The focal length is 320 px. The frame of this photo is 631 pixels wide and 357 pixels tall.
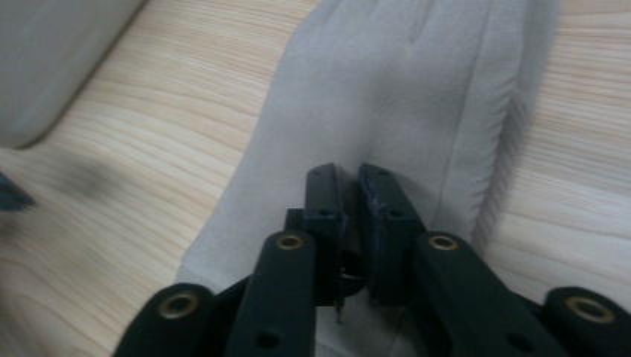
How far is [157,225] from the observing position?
0.488 ft

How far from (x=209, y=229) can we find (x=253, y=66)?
0.289 feet

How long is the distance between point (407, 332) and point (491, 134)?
0.057 m

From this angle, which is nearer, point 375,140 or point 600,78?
point 375,140

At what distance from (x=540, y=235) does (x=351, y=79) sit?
3.10 inches

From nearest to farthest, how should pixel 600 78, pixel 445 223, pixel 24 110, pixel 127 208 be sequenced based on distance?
pixel 445 223 < pixel 600 78 < pixel 127 208 < pixel 24 110

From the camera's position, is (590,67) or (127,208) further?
(127,208)

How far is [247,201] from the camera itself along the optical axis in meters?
0.129

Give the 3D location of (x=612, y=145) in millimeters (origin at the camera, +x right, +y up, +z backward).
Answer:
(99, 11, -107)

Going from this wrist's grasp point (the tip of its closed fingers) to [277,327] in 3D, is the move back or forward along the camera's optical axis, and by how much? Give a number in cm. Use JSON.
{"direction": "back", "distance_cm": 6.3}

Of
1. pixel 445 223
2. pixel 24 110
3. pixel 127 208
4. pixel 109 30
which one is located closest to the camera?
pixel 445 223

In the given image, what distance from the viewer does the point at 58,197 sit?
17.4 cm

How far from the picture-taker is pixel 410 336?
0.246ft

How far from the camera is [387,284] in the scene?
0.068 meters

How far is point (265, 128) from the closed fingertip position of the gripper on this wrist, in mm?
49

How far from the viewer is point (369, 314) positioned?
0.079 m

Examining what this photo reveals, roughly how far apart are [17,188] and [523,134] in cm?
19.3

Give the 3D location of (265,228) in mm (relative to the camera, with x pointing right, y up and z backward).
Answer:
(-18, -18, -117)

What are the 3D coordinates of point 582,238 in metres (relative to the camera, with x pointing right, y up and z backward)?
(0.083, -0.019, -0.100)

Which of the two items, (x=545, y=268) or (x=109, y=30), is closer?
(x=545, y=268)

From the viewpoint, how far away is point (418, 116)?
94 millimetres

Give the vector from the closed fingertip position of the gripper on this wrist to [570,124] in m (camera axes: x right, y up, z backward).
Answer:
(0.082, 0.026, -0.001)

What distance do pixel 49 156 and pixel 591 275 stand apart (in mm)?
259

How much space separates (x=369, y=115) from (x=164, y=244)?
0.107m

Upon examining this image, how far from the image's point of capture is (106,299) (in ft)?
0.464

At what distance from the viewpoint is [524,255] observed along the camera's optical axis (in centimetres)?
10.3

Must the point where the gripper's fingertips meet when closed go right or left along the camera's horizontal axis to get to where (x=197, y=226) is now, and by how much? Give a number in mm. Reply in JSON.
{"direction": "left", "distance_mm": 61}
